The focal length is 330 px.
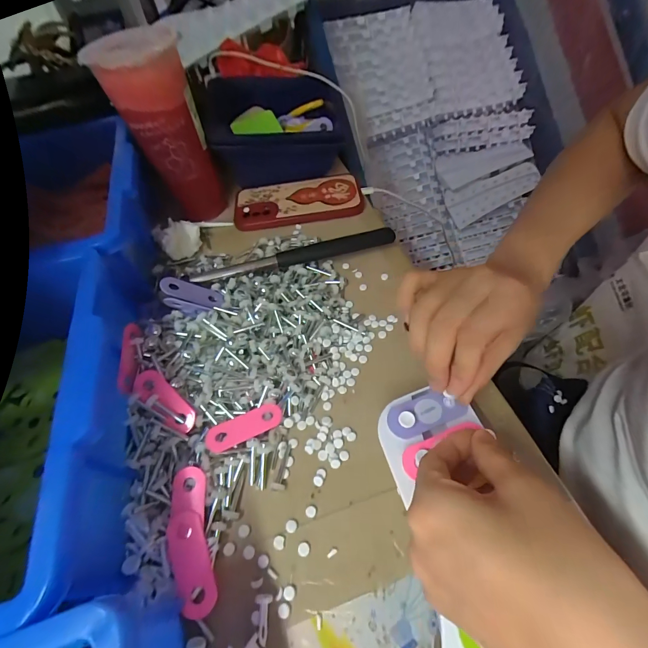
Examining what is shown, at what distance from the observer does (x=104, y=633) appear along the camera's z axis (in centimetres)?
13.4

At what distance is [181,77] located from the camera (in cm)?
31.5

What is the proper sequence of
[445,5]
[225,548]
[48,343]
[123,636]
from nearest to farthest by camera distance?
[123,636], [225,548], [48,343], [445,5]

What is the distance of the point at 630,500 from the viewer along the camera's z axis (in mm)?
231

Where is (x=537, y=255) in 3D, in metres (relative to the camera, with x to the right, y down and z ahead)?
(0.175, -0.056, 0.274)

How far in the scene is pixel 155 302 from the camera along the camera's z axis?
0.344 metres

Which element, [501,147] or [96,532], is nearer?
[96,532]

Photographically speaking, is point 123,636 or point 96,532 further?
point 96,532

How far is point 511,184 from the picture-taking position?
35.25 inches

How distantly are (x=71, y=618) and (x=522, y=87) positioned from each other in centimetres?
120.9

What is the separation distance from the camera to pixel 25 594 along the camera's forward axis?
14.5 cm

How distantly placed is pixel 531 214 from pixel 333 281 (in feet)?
0.623

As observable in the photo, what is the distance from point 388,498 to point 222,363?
16.6 cm

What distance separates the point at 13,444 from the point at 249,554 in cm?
21.7

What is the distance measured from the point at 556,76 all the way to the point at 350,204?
30.90 inches

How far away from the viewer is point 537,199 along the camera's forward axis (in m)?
0.301

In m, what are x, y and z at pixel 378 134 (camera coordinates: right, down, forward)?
(0.135, -0.472, 0.832)

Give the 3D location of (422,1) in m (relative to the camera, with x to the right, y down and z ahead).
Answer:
(0.254, -0.829, 0.860)

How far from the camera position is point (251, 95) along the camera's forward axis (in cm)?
46.1

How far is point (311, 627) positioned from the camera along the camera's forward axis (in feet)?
0.664

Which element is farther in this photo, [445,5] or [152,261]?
[445,5]

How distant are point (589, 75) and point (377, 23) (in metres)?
0.498

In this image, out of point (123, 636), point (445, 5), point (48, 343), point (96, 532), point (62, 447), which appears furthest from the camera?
point (445, 5)
